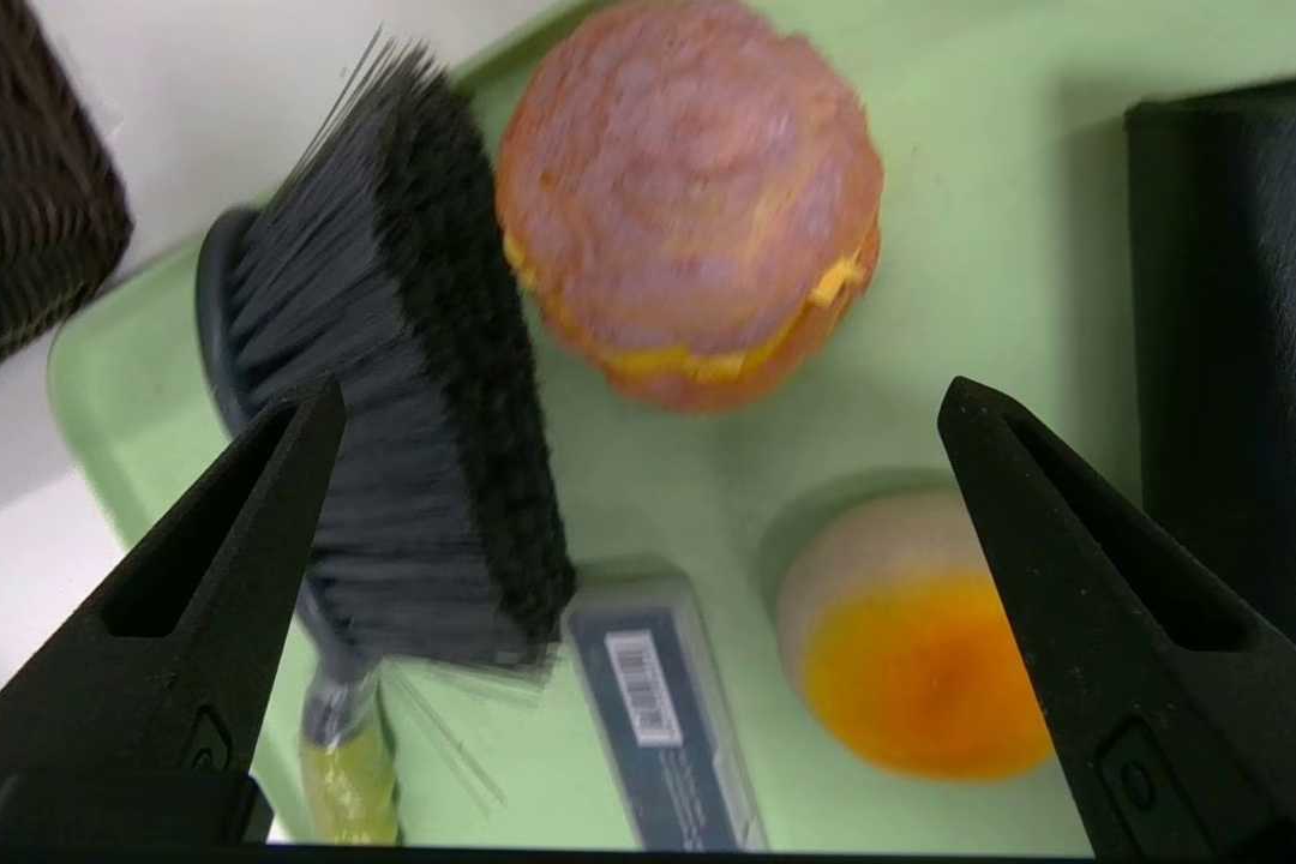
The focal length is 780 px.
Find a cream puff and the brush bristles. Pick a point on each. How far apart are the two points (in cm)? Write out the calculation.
Cream puff: pixel (693, 198), depth ≈ 12.4 cm
Brush bristles: pixel (397, 395), depth ≈ 16.6 cm
Gap across the image ≈ 6.3 cm
Depth gap = 16.6 − 12.4 = 4.2 cm
Straight-line distance = √(gap across the image² + depth gap²) = √(6.3² + 4.2²) = 7.6 cm
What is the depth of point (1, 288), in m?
0.195
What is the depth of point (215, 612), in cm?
7.7
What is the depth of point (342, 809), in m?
0.252
